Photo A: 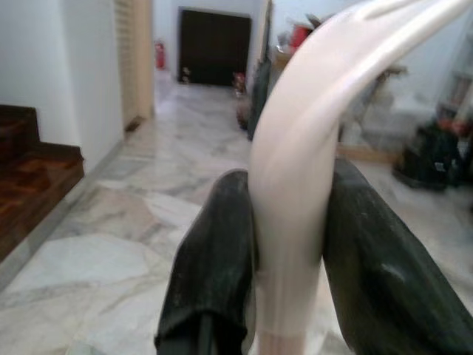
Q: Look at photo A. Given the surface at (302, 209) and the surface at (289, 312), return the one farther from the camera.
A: The surface at (289, 312).
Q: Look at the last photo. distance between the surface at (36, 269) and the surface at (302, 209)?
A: About 1179 mm.
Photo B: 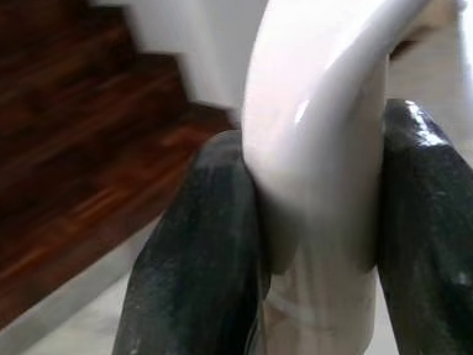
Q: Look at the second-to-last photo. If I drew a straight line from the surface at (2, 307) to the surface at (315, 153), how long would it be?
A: About 1124 mm.
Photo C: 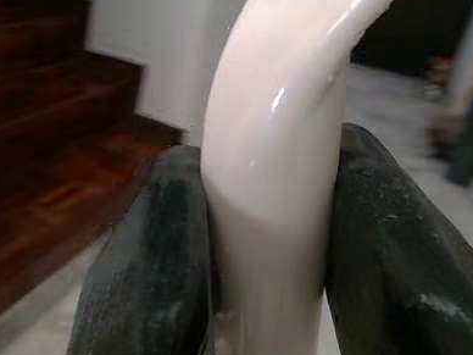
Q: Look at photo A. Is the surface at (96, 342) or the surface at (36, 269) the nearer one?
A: The surface at (96, 342).
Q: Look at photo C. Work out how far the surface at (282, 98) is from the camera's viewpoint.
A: About 65 mm.
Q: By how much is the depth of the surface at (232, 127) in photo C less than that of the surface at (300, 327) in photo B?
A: 25 mm.
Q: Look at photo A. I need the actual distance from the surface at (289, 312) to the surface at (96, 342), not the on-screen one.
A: About 919 mm.
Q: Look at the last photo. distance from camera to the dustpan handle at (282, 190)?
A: About 69 mm.
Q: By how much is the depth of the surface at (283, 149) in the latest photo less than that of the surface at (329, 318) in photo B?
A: 27 mm.
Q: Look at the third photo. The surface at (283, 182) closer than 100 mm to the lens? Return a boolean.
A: True
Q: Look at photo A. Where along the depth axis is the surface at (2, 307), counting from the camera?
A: About 859 mm.
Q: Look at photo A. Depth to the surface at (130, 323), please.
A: About 861 mm.
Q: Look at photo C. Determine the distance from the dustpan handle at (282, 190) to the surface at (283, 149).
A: About 6 mm.
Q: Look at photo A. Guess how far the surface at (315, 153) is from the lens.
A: About 65 mm.
